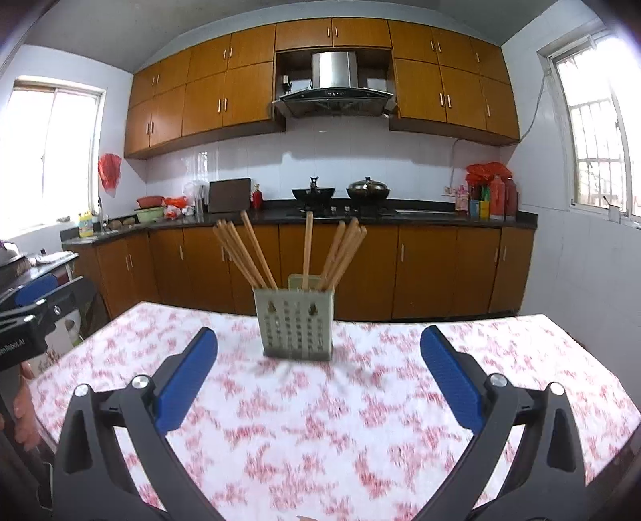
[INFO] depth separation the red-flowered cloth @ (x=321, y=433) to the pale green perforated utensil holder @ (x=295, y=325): 137 mm
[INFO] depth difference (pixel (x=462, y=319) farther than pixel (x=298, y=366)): 1217 mm
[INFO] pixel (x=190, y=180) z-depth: 2094 mm
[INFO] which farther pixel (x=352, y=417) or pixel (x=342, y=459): pixel (x=352, y=417)
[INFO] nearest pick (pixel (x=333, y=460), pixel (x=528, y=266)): pixel (x=333, y=460)
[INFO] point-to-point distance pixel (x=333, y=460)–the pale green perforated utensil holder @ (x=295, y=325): 230 mm
